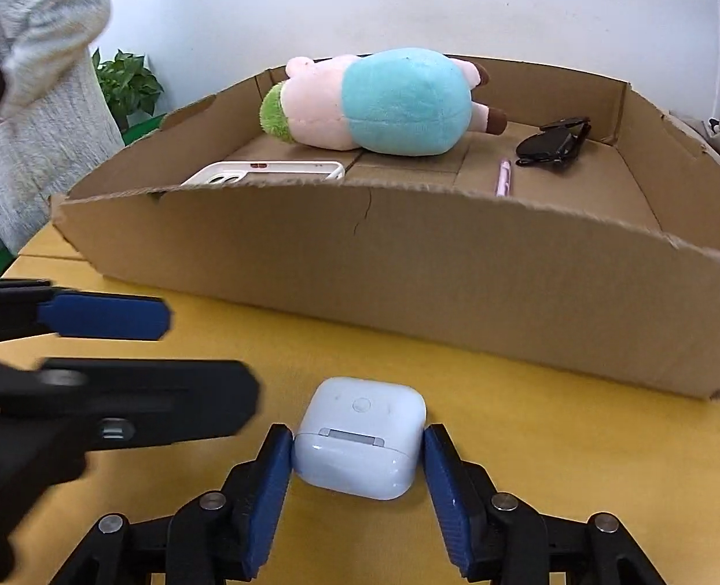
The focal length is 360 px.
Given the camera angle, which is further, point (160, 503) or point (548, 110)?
point (548, 110)

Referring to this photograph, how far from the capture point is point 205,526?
5.9 centimetres

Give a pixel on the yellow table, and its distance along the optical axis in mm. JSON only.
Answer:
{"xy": [591, 462], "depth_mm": 103}

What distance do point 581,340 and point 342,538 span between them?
112 millimetres

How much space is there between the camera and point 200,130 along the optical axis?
32.7cm

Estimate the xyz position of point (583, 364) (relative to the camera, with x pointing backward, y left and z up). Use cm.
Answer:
(-12.3, -9.2, -2.7)

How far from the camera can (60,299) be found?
101 mm

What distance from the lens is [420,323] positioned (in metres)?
0.142

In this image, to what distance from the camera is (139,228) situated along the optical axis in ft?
0.498

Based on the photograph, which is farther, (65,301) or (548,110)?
(548,110)

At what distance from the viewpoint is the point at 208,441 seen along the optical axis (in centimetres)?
13.1

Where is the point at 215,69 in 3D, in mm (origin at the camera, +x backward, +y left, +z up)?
(-885, 437, 715)

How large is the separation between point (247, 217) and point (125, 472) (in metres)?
0.127

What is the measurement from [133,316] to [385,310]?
105mm

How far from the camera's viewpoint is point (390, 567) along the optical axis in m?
0.089

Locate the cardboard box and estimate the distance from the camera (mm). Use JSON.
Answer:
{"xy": [418, 265], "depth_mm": 115}

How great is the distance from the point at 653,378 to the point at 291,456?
150 mm

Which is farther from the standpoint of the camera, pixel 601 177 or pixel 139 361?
pixel 601 177

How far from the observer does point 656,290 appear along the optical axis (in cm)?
8.1

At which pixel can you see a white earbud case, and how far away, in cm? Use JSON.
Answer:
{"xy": [360, 438], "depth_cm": 10.2}
